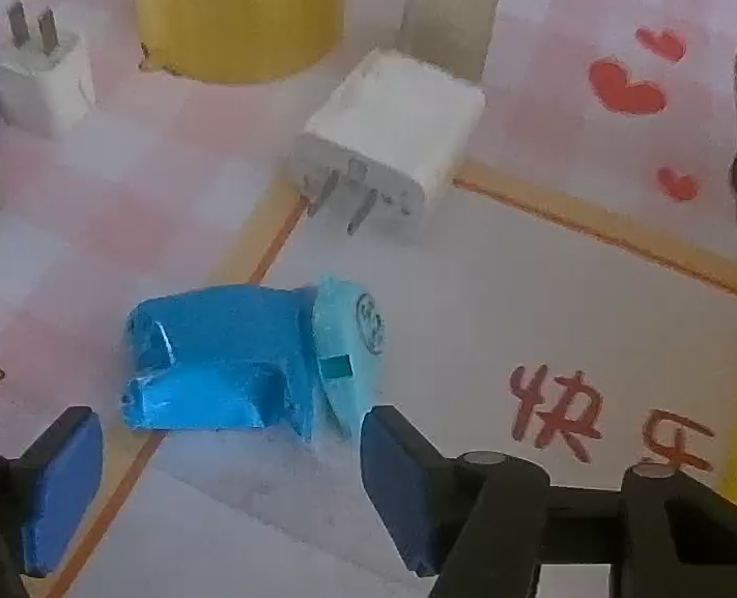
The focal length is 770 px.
Q: What is the Euclidean distance between the spot at pixel 548,95 and the spot at pixel 231,98, in cm?
A: 12
Q: I'd like the distance from the camera to the spot at pixel 135,122. Answer in cm.
A: 25
Q: Is the spot at pixel 539,3 nearer the camera than the spot at pixel 124,191, or is it the reverse?
A: spot at pixel 124,191
